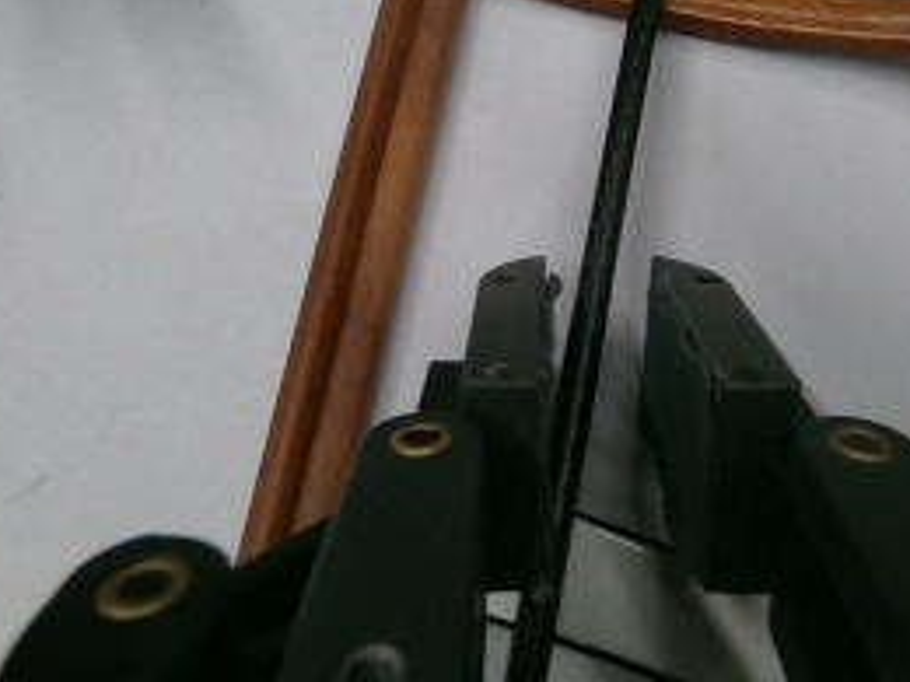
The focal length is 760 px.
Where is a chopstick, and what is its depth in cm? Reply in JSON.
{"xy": [323, 403], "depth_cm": 10.9}
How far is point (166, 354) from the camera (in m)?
0.121
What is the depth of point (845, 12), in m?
0.126
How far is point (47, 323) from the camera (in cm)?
12.5
